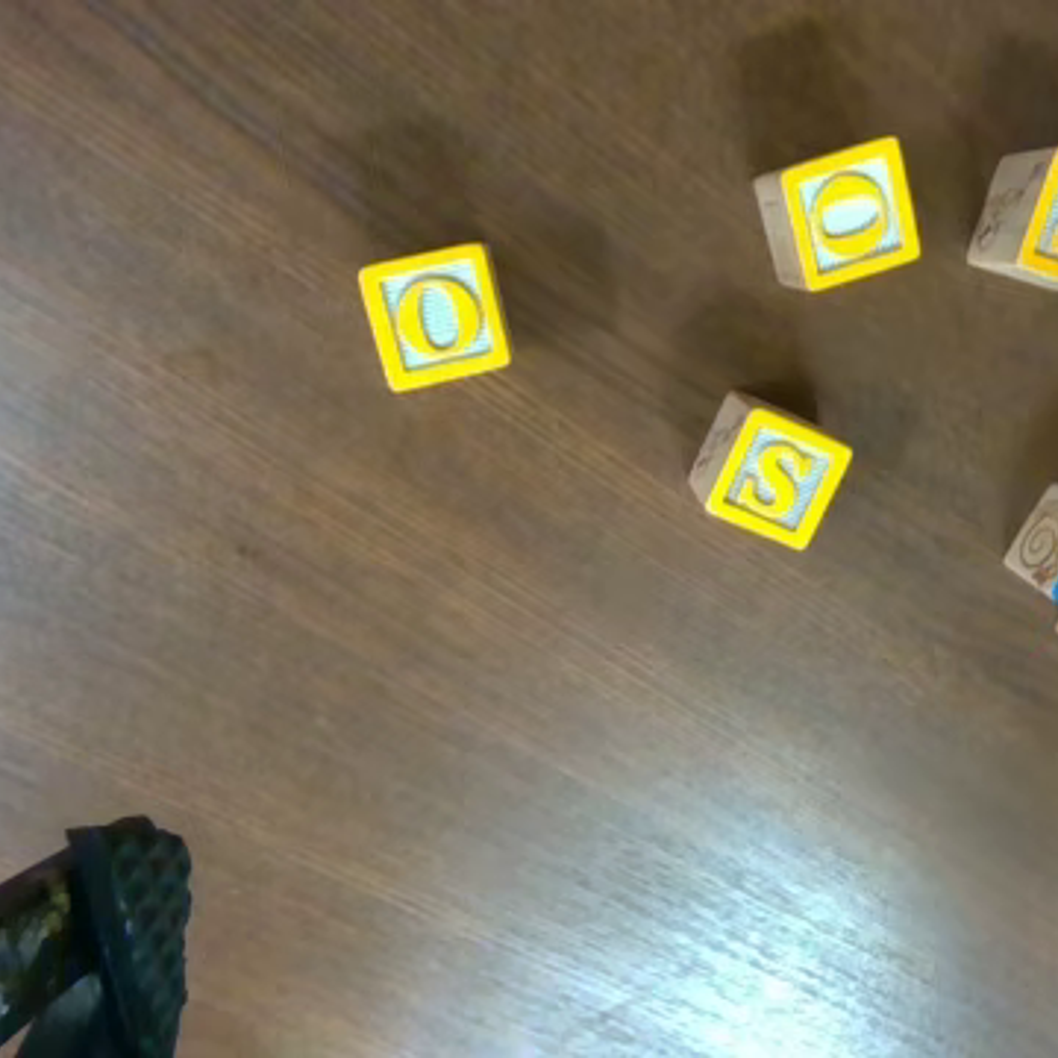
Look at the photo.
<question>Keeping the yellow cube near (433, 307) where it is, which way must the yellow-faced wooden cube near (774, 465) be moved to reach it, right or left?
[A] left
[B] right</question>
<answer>[A]</answer>
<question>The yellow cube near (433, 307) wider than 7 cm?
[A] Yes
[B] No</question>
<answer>[B]</answer>
